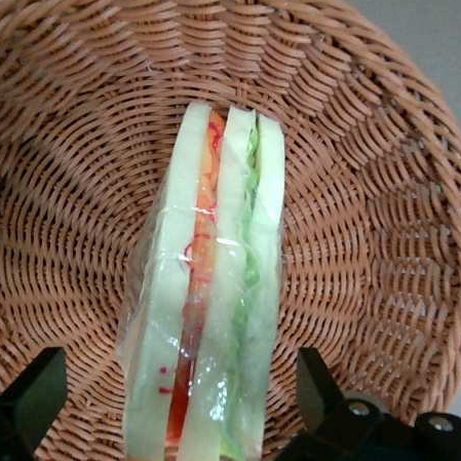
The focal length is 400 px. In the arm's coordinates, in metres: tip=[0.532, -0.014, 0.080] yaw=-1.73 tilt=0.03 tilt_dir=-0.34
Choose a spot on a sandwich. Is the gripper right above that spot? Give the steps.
Sandwich: at (214, 275)
Where the gripper would land: (192, 356)
Gap right in the picture: about 0.010 m
Gap up in the picture: about 0.039 m
Picture right, in the arm's axes = (cos(yaw), sin(yaw)) = (cos(-1.73), sin(-1.73)) = (-0.159, -0.987)
Picture up, in the arm's axes = (-sin(yaw), cos(yaw)) = (0.987, -0.159)
Move = gap right * picture right + gap up * picture up = 0.010 * (-0.159, -0.987) + 0.039 * (0.987, -0.159) = (0.037, -0.016) m
New position = tip + move = (0.532, -0.014) + (0.037, -0.016) = (0.569, -0.030) m
Distance to move = sqrt(0.037^2 + (-0.016)^2) = 0.040 m
Lined up (within 0.02 m)? 0.040 >= 0.02, so no
